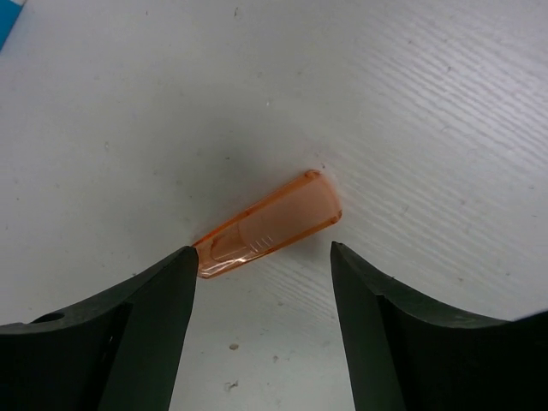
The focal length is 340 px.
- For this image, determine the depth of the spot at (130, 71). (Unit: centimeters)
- Approx. 16.3cm.
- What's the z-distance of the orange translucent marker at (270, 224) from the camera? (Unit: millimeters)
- Approx. 158mm.
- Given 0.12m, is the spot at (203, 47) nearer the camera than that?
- Nope.
